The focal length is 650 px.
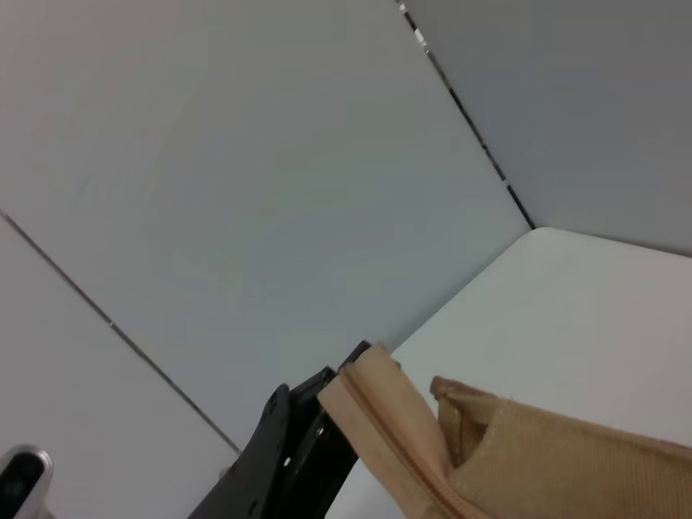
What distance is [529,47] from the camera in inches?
20.11

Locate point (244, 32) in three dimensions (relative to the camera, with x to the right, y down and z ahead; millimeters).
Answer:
(-99, -208, 599)

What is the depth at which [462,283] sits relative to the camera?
0.714 metres

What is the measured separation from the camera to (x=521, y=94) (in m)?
0.563

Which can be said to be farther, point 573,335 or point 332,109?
point 332,109

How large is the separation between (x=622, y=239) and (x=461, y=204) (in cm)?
16.6

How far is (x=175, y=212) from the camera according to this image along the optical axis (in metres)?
0.618

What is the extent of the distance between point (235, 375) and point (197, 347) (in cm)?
5.0

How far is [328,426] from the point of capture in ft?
0.787

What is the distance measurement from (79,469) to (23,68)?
0.378 meters

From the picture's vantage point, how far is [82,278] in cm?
60.7

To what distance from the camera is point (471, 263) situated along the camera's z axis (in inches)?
28.08

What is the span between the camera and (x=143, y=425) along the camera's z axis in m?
0.658

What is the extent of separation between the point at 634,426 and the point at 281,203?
0.369m

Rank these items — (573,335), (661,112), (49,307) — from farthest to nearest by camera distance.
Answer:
(49,307) → (573,335) → (661,112)

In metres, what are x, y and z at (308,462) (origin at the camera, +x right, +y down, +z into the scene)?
(-0.016, 0.072, 0.235)

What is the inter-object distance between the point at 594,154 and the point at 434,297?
9.42 inches

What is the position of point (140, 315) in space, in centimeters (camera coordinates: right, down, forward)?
(-20.5, 5.2, 63.1)

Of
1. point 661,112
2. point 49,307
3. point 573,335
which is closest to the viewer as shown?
point 661,112

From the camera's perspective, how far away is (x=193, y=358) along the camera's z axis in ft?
2.154

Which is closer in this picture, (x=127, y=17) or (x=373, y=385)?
(x=373, y=385)

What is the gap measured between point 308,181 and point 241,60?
5.03 inches

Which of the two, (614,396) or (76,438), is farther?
(76,438)
